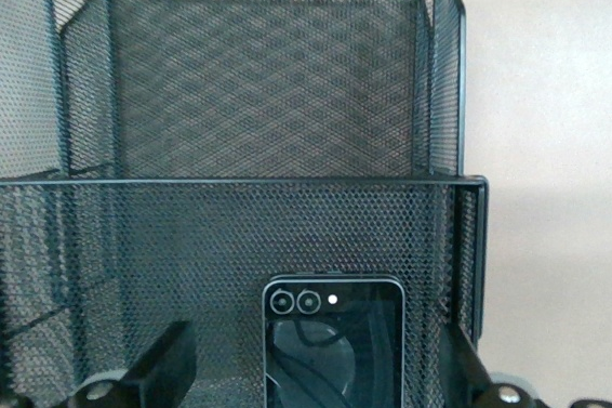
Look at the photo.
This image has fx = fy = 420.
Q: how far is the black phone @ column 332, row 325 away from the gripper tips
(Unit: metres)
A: About 0.05 m.
